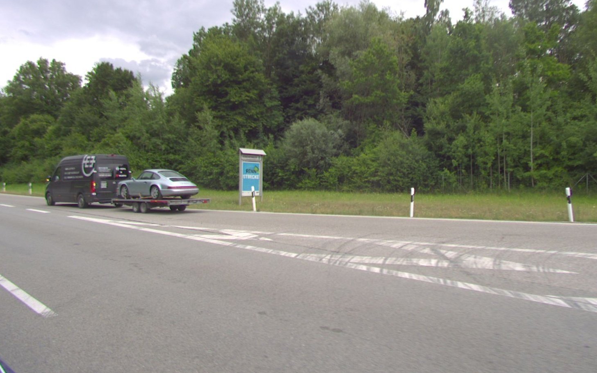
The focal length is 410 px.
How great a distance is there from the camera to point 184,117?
2082 inches

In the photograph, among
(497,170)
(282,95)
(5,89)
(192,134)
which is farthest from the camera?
(5,89)

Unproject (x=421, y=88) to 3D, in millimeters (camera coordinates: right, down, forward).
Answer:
(14798, -11415, 47784)

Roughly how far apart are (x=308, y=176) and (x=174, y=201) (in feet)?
70.2

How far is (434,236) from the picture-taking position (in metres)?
9.45

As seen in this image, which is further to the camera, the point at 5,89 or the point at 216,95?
the point at 5,89

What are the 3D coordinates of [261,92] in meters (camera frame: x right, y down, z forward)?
(-4.16, -10.51, 46.76)

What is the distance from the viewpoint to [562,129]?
86.8 feet

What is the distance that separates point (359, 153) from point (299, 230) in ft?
86.5

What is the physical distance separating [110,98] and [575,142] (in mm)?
53842

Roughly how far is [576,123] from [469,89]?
8418 mm

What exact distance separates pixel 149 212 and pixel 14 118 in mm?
67313

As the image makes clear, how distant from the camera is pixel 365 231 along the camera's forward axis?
34.4ft

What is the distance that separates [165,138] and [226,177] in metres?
9.10

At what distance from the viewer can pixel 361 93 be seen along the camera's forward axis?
130 ft

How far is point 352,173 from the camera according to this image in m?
34.4

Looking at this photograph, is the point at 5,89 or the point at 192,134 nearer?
the point at 192,134

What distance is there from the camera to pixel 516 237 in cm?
922

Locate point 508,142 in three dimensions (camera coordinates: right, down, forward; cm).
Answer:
(1397, -281, 2620)

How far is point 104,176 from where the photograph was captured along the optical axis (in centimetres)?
1926

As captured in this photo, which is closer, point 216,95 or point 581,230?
point 581,230

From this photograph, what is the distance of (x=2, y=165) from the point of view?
70607 mm

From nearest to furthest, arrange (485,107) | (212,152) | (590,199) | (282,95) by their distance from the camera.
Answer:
(590,199), (485,107), (212,152), (282,95)
